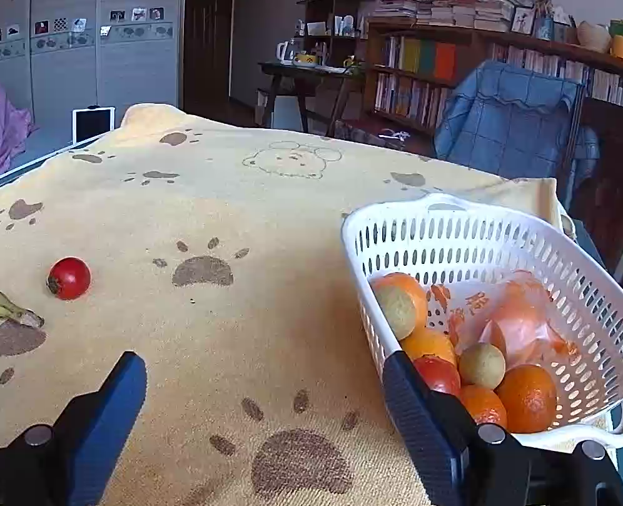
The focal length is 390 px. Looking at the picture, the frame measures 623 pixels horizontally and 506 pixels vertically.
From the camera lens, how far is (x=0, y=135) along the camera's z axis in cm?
140.1

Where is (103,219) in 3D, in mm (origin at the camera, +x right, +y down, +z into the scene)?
(-187, -31, 311)

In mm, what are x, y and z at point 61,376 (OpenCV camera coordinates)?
(-135, 69, 170)

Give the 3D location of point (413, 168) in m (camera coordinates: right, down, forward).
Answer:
(0.133, -0.107, 0.475)

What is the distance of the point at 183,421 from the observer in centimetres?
16.4

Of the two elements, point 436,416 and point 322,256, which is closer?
point 436,416

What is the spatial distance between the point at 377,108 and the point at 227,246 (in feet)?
6.735

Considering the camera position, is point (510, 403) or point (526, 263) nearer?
point (510, 403)

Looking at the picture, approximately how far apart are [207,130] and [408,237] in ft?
1.332

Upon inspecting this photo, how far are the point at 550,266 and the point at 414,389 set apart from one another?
192mm

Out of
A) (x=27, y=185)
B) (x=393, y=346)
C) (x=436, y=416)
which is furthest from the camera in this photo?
(x=27, y=185)

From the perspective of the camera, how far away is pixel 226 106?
4579 mm

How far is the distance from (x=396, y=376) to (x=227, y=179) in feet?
1.098

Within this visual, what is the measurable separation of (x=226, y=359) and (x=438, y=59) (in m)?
1.908

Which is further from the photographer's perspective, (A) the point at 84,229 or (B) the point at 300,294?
(A) the point at 84,229

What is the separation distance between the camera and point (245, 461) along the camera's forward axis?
15.2 centimetres

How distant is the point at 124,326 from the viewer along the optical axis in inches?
8.33

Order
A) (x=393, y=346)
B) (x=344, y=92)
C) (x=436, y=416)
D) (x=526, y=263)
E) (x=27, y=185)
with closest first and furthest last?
1. (x=436, y=416)
2. (x=393, y=346)
3. (x=526, y=263)
4. (x=27, y=185)
5. (x=344, y=92)

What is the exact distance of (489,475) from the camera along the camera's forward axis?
2.42 inches

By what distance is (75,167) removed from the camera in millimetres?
407

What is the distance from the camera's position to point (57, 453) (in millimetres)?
60

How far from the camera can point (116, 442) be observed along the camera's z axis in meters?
0.079

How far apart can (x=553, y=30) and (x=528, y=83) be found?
0.330 m
